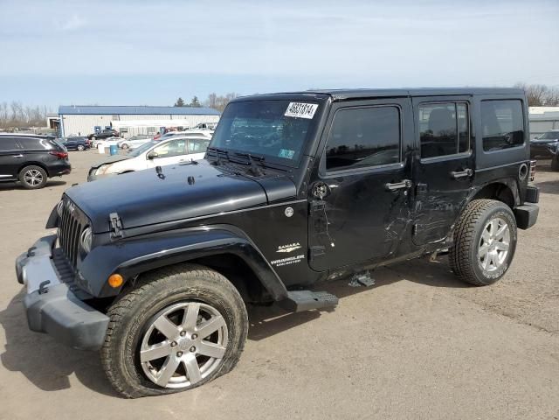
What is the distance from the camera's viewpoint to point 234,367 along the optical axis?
3252mm

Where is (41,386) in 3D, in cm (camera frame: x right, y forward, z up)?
(-169, 311, -125)

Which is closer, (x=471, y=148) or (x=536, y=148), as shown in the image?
(x=471, y=148)

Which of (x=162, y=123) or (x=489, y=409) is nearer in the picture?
(x=489, y=409)

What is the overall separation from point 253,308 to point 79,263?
1798mm

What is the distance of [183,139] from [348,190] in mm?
9816

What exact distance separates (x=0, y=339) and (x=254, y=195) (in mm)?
2588

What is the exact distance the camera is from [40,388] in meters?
3.08

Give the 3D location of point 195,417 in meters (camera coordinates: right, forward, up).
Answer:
(-0.53, 2.76, -1.30)

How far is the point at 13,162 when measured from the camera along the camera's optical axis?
13.2 metres

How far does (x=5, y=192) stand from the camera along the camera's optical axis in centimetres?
1280

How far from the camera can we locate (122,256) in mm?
2637

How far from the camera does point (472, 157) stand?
4422mm

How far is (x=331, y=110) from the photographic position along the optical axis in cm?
348

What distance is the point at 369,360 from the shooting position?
339cm

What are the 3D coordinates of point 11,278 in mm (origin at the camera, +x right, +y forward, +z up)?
(-3161, 5184, -810)

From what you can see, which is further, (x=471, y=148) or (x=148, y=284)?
(x=471, y=148)

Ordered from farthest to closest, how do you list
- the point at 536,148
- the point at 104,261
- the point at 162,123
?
the point at 162,123
the point at 536,148
the point at 104,261

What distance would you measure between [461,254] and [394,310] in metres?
0.96

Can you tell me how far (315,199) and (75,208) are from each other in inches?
73.2

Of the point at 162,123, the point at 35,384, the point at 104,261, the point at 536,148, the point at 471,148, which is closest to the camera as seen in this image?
the point at 104,261

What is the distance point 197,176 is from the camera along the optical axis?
11.9 feet

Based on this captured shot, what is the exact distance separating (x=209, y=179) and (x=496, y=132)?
319 centimetres
